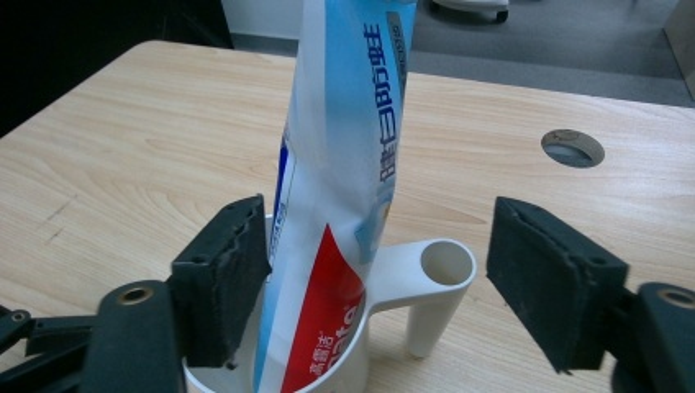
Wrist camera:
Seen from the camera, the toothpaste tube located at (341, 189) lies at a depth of 3.2 inches.
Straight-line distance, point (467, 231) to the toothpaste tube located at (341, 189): 7.9 inches.
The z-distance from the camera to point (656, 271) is 9.1 inches.
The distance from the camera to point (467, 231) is 10.2 inches.
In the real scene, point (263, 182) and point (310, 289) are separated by 8.8 inches, point to point.
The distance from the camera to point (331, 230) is 3.4 inches.
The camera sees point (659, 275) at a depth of 9.0 inches.
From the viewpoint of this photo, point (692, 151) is 11.7 inches away.
